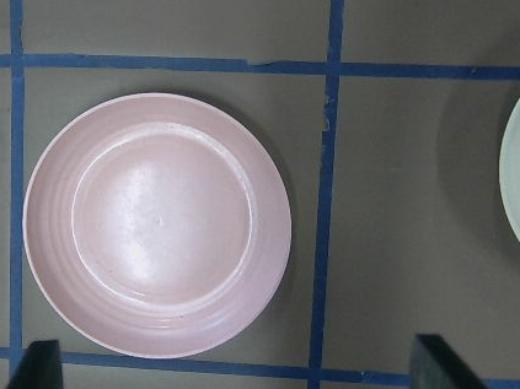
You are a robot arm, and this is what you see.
> Measure the sideways offset of the pink plate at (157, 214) from the jaws. Answer in a sentence.
Seen from the wrist camera, the pink plate is offset from the fingertips by 38 mm left.
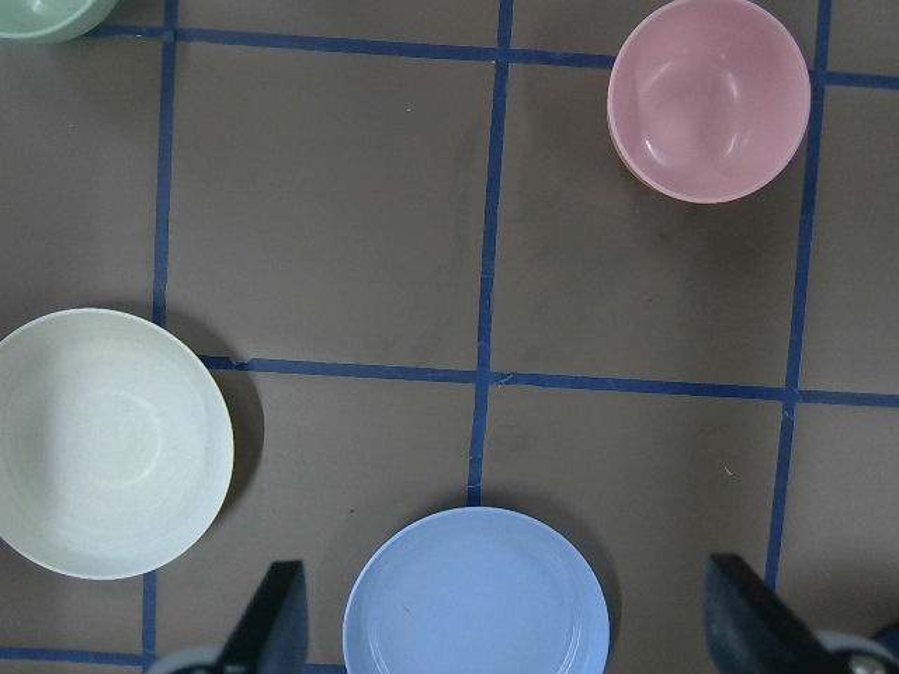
> Measure the sideways offset of the pink plate at (710, 91) from the jaws. Answer in a sentence.
Seen from the wrist camera, the pink plate at (710, 91) is offset from the fingertips by 176 mm right.
